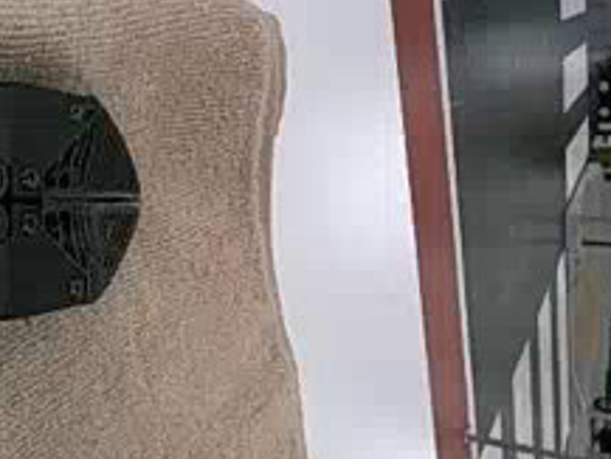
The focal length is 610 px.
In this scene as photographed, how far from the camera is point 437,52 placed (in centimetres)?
271.6

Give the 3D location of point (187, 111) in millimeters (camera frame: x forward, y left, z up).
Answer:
(245, 47, 48)

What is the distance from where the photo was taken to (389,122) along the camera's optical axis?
0.41m

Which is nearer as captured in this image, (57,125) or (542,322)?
(57,125)

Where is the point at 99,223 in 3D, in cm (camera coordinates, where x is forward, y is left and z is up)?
(19.9, 6.5, 0.2)

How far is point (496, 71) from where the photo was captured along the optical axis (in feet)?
11.79

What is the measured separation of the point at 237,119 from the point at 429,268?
8.078ft

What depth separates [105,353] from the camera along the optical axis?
22.9 centimetres

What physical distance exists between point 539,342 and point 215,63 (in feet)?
16.16

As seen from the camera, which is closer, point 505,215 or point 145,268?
point 145,268

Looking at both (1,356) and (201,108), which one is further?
(201,108)

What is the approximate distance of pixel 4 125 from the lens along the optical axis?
164mm

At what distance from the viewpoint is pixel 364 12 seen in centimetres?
37.8

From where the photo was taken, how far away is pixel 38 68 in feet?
0.64

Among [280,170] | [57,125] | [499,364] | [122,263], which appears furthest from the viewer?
[499,364]

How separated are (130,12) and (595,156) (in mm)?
7842

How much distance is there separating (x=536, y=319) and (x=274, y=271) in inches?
186.29

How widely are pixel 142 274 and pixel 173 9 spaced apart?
0.335 ft

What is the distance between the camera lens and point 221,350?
0.28 metres

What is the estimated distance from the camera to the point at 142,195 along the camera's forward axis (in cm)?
23.6

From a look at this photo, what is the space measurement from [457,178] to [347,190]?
8.925ft

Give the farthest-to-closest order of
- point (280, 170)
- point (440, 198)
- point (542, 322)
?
point (542, 322), point (440, 198), point (280, 170)

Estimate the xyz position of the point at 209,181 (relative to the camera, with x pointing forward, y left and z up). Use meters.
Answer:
(0.260, 0.040, 0.020)
